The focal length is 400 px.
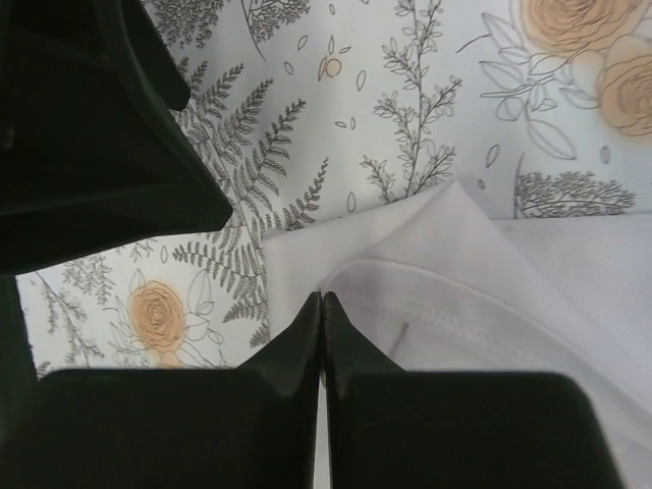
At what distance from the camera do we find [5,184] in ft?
0.28

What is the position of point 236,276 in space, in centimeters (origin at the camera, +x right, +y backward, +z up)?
(-4.5, -19.9, -1.4)

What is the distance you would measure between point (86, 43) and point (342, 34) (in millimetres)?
123

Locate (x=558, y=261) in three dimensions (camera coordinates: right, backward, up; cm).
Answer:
(8.6, -14.7, -0.5)

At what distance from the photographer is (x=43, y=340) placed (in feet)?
0.85

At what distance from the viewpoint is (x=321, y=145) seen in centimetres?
17.7

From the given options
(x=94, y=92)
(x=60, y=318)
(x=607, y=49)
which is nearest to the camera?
(x=94, y=92)

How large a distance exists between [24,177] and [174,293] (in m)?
0.13

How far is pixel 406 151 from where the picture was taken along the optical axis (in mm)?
164

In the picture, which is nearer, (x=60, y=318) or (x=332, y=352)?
(x=332, y=352)

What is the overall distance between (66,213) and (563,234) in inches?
6.42

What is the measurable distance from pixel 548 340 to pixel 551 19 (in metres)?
0.11

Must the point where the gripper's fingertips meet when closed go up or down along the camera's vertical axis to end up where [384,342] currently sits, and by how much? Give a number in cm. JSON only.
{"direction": "down", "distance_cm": 1.9}

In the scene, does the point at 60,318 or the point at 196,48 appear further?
the point at 60,318

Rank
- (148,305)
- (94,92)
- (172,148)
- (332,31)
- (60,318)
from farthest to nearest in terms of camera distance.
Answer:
(60,318) → (148,305) → (332,31) → (172,148) → (94,92)

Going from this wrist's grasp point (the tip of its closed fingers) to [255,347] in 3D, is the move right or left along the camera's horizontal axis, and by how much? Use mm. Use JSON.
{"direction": "left", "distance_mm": 34}

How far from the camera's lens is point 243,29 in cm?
18.6

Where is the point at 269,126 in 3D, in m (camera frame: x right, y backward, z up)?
(-0.026, -0.186, 0.057)

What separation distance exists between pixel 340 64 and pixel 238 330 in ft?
0.44

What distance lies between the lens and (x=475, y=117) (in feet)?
0.50

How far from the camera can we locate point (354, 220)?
6.29 inches

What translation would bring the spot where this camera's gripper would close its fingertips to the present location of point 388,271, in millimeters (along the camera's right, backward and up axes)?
(25, -4, 11)

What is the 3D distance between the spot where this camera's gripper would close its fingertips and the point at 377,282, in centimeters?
2.3

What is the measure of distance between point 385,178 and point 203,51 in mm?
112

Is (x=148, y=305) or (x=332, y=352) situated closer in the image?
(x=332, y=352)

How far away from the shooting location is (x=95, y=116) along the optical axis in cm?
8.8

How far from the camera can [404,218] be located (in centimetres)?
15.2
